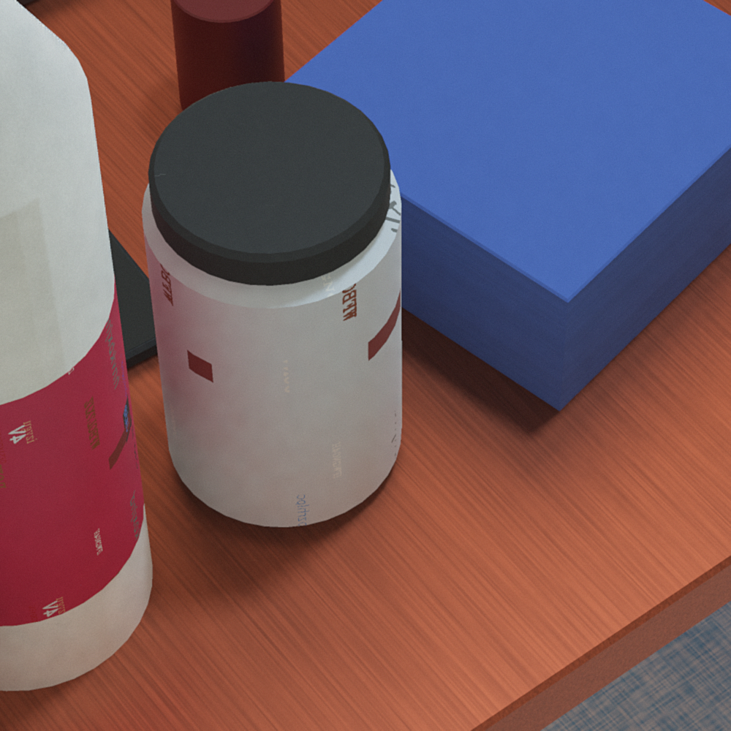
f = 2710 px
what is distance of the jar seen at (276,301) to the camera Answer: Maybe 0.838m.
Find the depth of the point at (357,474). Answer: It's roughly 0.924m from the lens.
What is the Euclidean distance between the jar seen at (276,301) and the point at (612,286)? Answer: The distance is about 0.155m.
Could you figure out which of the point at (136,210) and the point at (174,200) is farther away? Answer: The point at (136,210) is further.
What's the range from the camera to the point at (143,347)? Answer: Around 0.979m.
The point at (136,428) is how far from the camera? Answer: Looks like 0.966m.
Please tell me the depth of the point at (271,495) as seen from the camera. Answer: Estimated at 0.918m.
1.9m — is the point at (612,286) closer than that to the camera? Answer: yes
